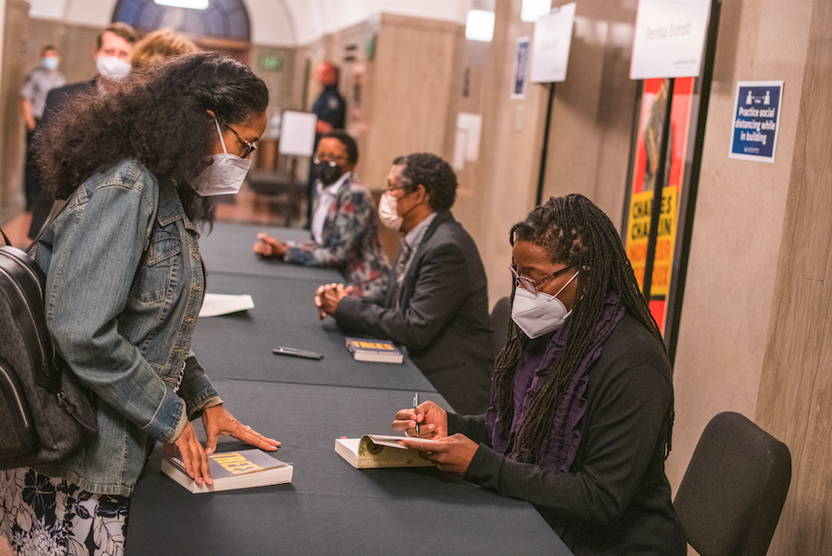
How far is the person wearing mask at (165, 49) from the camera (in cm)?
402.0
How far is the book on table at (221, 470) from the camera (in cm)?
171.2
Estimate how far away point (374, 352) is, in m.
2.965
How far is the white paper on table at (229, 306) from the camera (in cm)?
341.8
